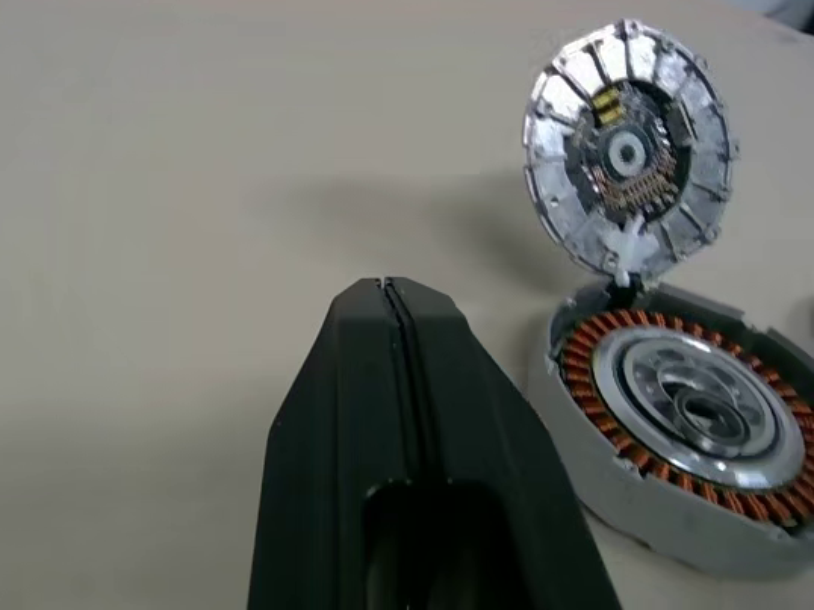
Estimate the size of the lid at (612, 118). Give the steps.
Physical span ≈ 8.6 cm
Endpoints: (578, 40), (675, 260)
Span in pixels = √((675 − 578)² + (260 − 40)²) = 240 px
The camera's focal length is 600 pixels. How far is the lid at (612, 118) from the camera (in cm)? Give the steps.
Distance from the camera = focal length × physical span ÷ span in pixels = 600 × 8.6 ÷ 240 = 21.5 cm
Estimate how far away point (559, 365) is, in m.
0.18
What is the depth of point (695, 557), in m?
0.15
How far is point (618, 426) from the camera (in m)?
0.16
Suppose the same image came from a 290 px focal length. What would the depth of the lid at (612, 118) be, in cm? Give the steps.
Distance from the camera = focal length × physical span ÷ span in pixels = 290 × 8.6 ÷ 240 = 10.4 cm
